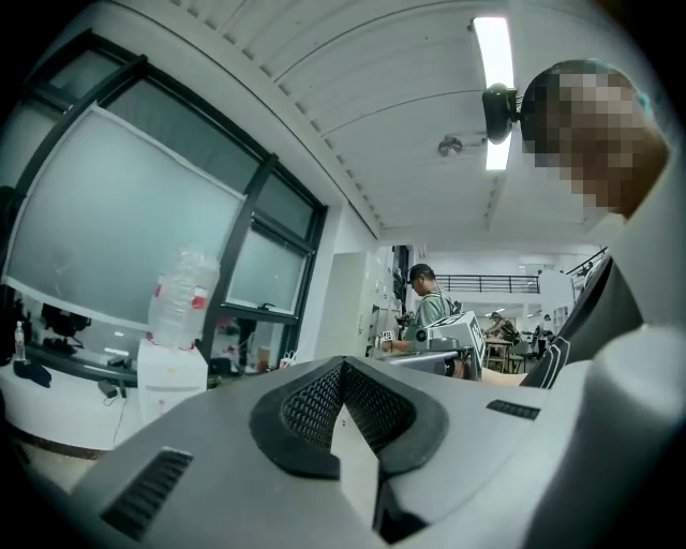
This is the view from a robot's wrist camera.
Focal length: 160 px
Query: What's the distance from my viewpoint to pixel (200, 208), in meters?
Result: The camera sees pixel (200, 208) at a depth of 0.949 m.
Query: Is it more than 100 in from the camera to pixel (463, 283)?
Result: yes
